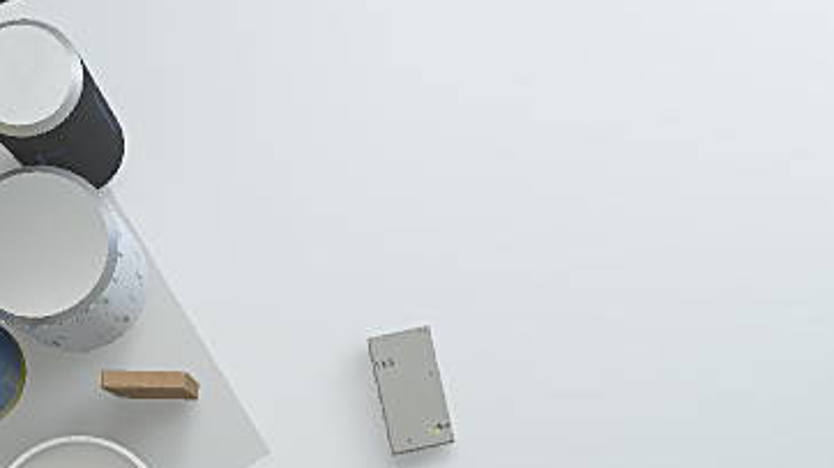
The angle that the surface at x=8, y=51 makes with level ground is 0 deg.
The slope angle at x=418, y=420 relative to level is 0 deg.
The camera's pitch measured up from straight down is 11 deg.
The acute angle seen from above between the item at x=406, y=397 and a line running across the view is 77 deg.
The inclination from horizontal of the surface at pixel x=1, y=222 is 0 deg.
